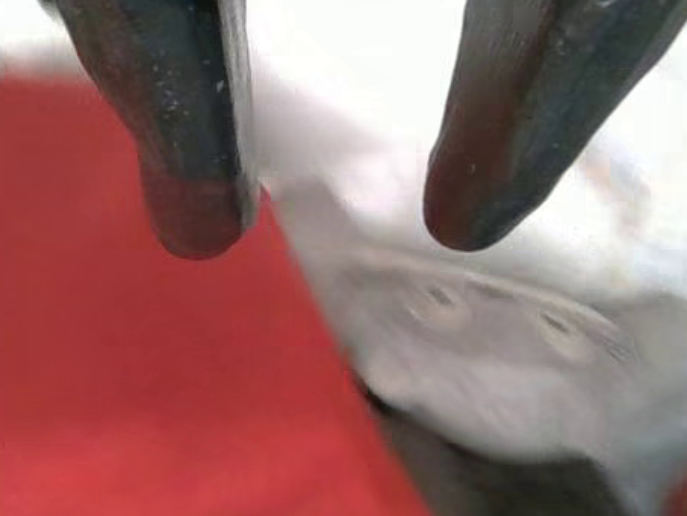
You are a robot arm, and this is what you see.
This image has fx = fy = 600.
Estimate, in the real 3D scene, the distance from point (192, 233) to point (242, 224). No need to be exact. Spell it out.
Answer: eight millimetres
How far does the camera sit from point (401, 286)? No need to be exact. Spell it out.
Answer: six hundred twenty-five millimetres
If you stretched a string from point (612, 53) straight to point (298, 52), how long would it be? No need to be exact. Spell it out.
Answer: six hundred thirty millimetres
